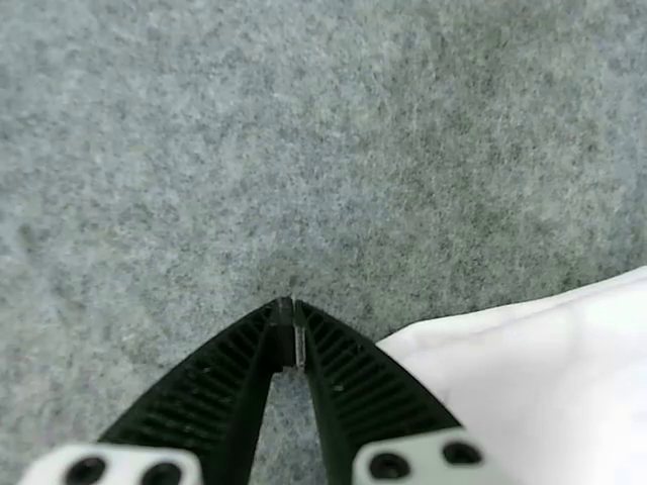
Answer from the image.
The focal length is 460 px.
Is the white cloth located at (546,365) out past 5.7 centimeters from the camera?
Yes
Point (461,236) is how far from the camera?
Roughly 13.3 centimeters.
Estimate depth: point (408,40).
13.0 centimeters.
Please determine how far apart the white cloth located at (546,365) and point (408,40) are.
I'd say 9.9 centimeters.
What distance is point (631,351) from the camera at?
13.4 centimeters or so.
From this vantage point, how far off is point (19,353)?
Maybe 11.8 centimeters.
In the actual world, point (207,277) is how far from point (561,35)?
~12.4 centimeters
